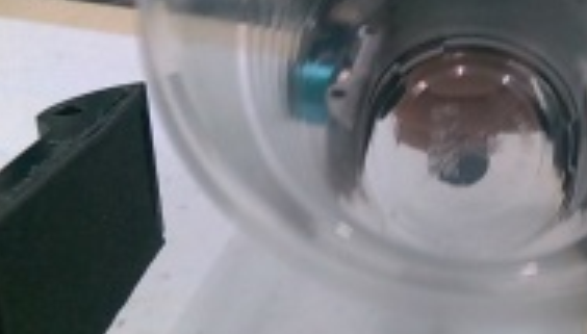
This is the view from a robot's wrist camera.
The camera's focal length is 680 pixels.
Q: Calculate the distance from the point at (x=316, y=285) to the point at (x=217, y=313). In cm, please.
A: Close to 4.9 cm.
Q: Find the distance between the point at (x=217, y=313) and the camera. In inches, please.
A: Around 12.3 in.
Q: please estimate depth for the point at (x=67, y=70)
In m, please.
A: Approximately 0.523 m.
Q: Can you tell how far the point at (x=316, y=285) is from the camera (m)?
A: I'd estimate 0.331 m.
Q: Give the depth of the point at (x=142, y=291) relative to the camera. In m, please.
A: The camera is 0.324 m from the point at (x=142, y=291).
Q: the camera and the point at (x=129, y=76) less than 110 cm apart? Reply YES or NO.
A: YES
